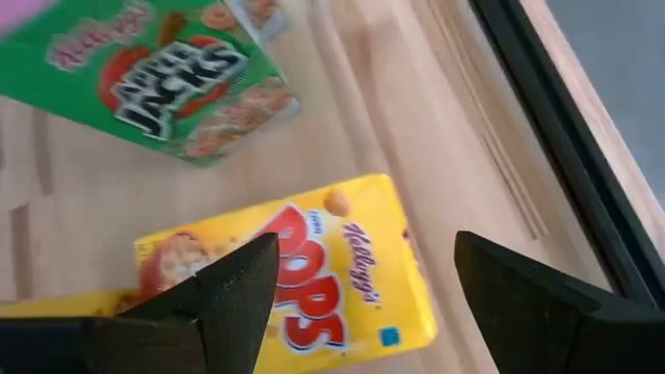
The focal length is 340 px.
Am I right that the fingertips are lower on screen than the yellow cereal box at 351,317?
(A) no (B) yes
A
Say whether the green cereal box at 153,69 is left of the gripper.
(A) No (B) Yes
B
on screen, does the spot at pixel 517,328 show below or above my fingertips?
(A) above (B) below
B
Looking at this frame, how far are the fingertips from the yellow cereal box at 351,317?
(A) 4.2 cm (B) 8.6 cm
A
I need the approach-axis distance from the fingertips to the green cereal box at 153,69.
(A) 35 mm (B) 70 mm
A
